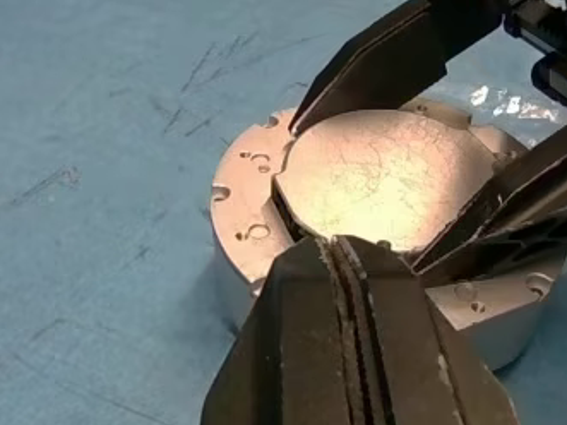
I'm checking: the spot at [196, 259] further than 0.1 meters from the camera? Format: JSON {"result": true}
Tell me the distance from the viewpoint to the spot at [208, 151]. In m, please. Format: JSON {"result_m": 0.244}
Can you measure the spot at [155, 247] to the spot at [208, 151] (m)? Format: JSON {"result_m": 0.050}
